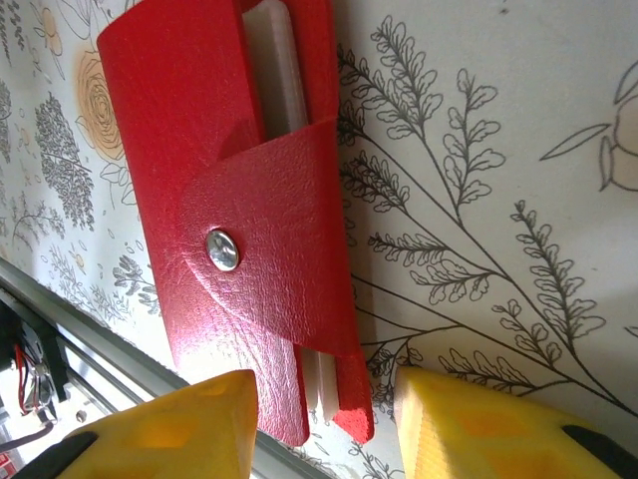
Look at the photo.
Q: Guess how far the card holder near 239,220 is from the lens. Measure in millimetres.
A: Estimated at 82 mm.
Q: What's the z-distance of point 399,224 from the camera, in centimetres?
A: 8 cm or so.
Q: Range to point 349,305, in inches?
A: 3 in.
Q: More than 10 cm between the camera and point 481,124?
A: No
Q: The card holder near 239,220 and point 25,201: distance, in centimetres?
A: Somewhere around 23 cm.
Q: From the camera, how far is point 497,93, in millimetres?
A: It's about 62 mm away.
